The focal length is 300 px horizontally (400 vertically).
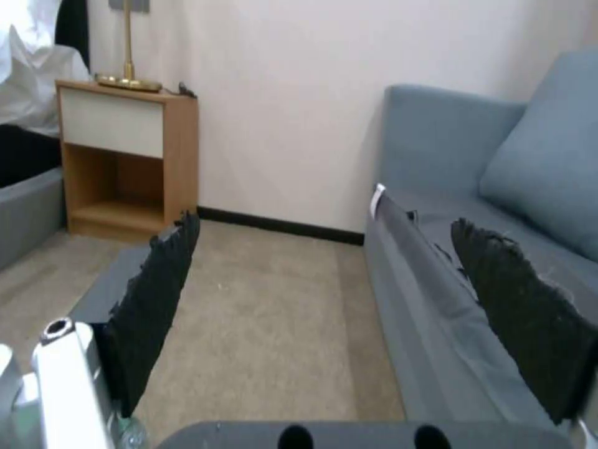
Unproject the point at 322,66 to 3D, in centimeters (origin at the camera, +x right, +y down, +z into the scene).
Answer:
(9.8, -52.3, 131.8)

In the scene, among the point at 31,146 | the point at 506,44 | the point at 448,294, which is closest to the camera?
the point at 448,294

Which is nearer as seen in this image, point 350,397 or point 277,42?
point 350,397

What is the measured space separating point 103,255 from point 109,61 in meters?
0.70

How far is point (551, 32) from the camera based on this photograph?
123.1cm

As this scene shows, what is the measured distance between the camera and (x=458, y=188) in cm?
120.4

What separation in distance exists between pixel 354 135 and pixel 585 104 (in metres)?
0.77

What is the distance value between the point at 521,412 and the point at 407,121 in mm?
1016

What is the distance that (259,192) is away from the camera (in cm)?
145.7

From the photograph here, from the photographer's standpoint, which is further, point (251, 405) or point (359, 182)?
point (359, 182)

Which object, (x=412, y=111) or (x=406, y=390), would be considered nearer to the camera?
(x=406, y=390)

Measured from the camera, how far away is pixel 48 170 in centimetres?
110.0

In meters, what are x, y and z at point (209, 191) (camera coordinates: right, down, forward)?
(-0.439, -0.124, 1.468)

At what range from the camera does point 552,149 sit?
86.6 centimetres

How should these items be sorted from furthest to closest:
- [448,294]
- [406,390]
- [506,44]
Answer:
[506,44] > [406,390] > [448,294]

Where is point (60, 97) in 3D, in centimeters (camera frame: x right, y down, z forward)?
(-84.7, -34.0, 105.9)

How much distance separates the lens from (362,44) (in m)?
1.29

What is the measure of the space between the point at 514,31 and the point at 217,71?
126.2cm

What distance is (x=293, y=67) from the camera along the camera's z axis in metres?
1.33

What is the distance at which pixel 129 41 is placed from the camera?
114.2 centimetres

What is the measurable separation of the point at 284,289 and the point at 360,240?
1.786 ft

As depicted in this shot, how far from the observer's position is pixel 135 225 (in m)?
1.17

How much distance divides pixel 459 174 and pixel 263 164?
2.767ft
